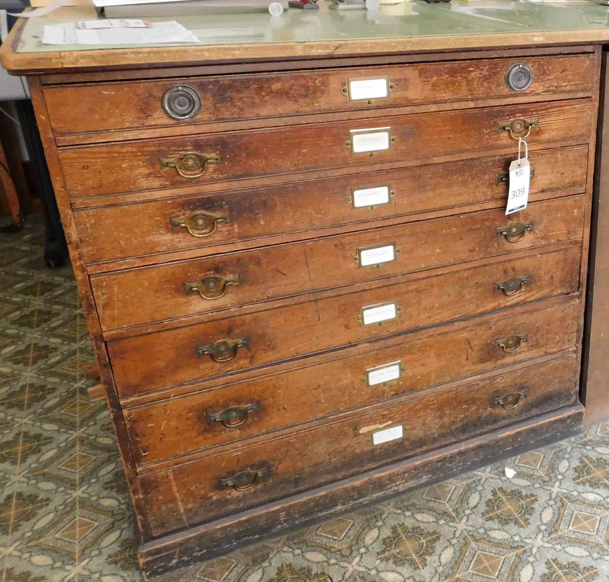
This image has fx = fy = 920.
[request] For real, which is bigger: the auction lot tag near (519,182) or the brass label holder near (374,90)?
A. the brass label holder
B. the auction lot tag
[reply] B.
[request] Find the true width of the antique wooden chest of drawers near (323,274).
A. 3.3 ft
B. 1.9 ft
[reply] A.
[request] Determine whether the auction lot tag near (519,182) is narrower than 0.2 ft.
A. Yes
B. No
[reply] A.
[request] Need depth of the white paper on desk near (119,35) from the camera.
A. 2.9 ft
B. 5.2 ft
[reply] B.
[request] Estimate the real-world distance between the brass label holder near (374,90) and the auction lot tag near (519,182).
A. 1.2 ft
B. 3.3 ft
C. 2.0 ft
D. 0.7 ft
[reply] A.
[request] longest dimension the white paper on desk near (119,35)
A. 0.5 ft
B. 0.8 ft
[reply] B.
